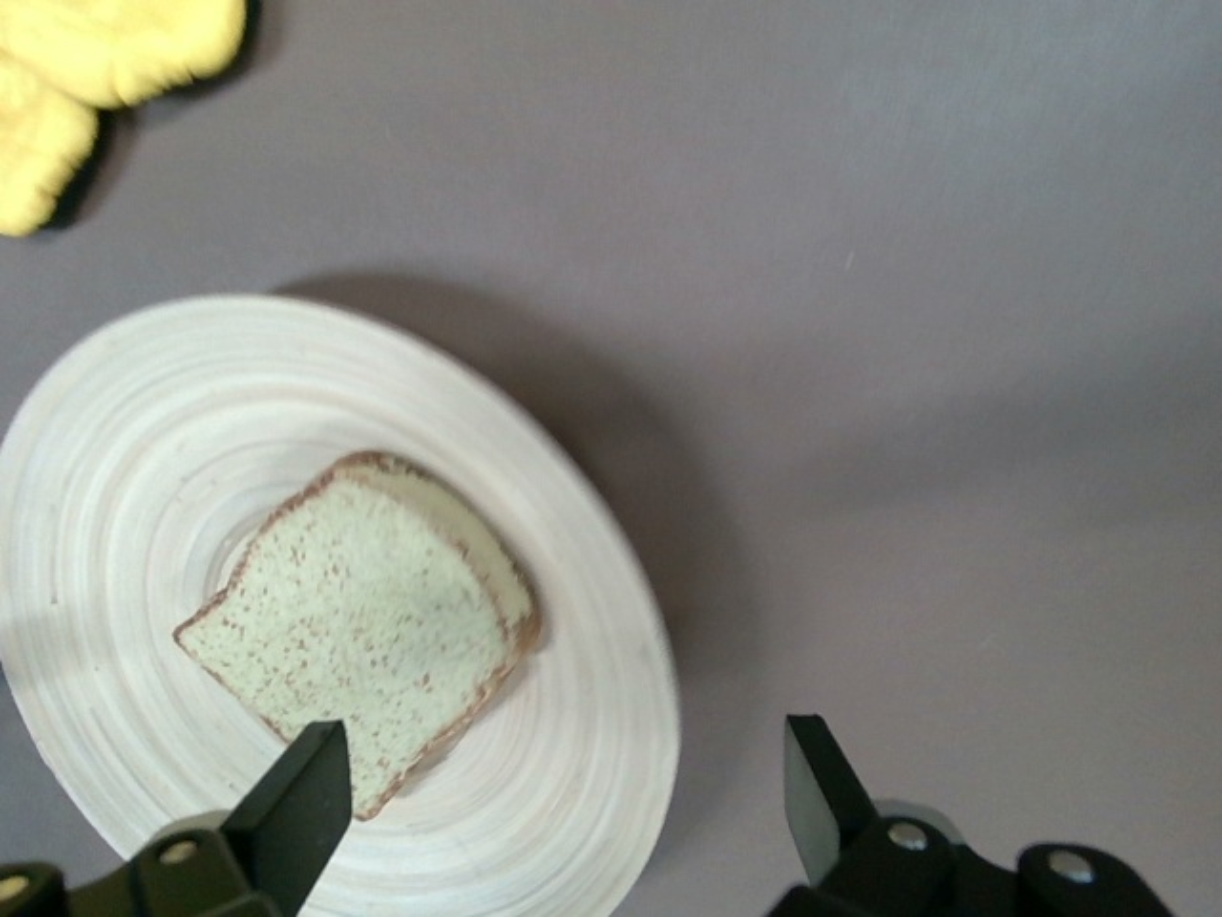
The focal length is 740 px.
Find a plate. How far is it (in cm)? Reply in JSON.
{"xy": [188, 415], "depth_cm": 28.2}
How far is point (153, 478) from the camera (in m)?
0.300
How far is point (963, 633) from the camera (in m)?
0.263
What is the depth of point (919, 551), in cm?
25.8
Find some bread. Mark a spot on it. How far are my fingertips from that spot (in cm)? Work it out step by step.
Where the fingertips would meet: pixel (566, 730), depth: about 16.4 cm
Bread: pixel (375, 610), depth: about 28.0 cm
Ahead = object depth - fingertip depth = 28.0 - 16.4 = 11.6 cm
Right of the fingertips: about -8.1 cm
Down from the fingertips: about -0.3 cm
Total distance = sqrt(ahead^2 + right^2 + down^2) = sqrt(11.6^2 + (-8.1)^2 + (-0.3)^2) = 14.2 cm
